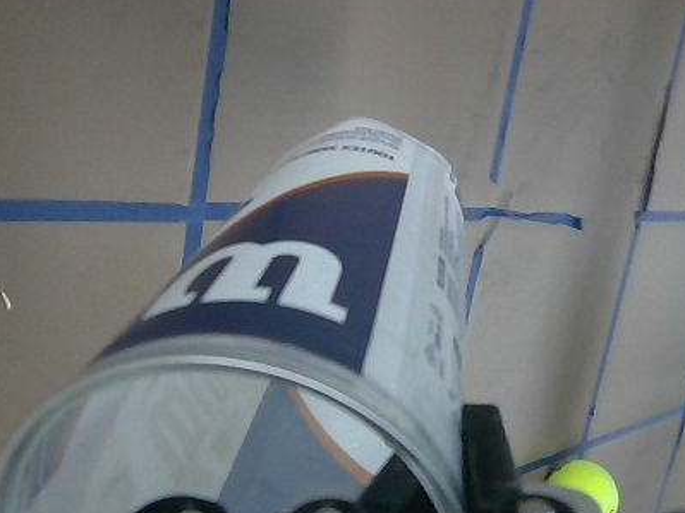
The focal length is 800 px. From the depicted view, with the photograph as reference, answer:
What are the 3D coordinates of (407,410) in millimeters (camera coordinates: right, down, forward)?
(10, 24, 127)

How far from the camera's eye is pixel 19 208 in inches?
14.15

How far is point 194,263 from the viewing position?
0.540 ft

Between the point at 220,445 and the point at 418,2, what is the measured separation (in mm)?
352

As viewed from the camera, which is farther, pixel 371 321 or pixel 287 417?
pixel 287 417

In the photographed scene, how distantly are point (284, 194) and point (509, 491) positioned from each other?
94mm

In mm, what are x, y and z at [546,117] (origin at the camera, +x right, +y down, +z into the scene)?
(154, -105, 597)

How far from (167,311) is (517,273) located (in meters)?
0.523

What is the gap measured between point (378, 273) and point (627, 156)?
0.600 metres

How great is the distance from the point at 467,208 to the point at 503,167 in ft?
0.145

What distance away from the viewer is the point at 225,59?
0.403 m

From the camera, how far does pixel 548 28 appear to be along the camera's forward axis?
566 mm

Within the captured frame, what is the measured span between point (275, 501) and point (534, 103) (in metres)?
0.442

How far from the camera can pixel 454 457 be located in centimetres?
13.1

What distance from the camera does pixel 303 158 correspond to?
21.5 centimetres

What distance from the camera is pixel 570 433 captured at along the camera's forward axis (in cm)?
78.2

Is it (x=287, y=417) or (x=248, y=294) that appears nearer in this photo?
(x=248, y=294)

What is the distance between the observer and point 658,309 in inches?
32.78

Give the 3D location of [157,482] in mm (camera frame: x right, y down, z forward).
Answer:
(-40, 50, 179)

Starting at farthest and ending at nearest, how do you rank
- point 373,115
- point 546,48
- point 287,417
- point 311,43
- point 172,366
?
point 546,48, point 373,115, point 311,43, point 287,417, point 172,366

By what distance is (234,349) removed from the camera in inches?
5.01

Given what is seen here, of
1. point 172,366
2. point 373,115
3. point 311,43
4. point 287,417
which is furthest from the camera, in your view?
point 373,115
